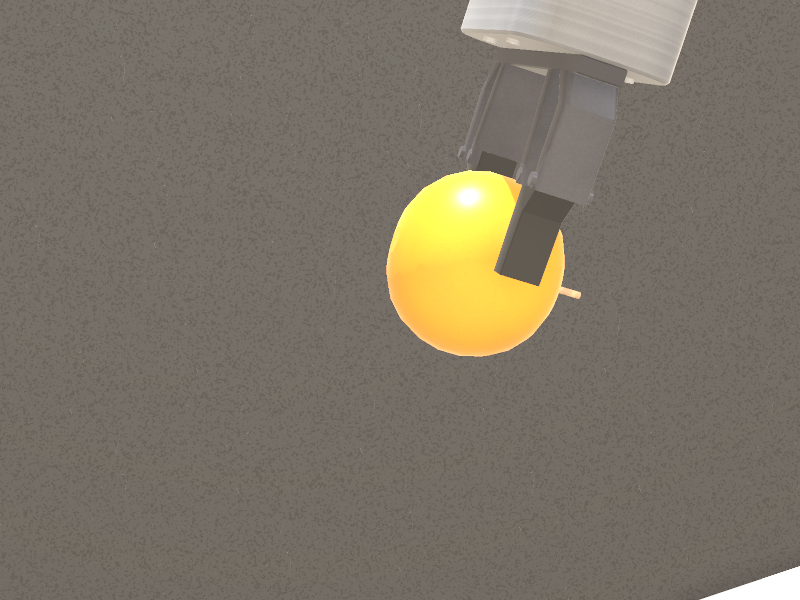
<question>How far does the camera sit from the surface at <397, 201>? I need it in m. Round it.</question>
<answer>~2.8 m</answer>
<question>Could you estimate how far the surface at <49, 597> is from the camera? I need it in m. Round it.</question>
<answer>~2.8 m</answer>
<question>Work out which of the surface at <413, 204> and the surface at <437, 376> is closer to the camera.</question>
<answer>the surface at <413, 204></answer>
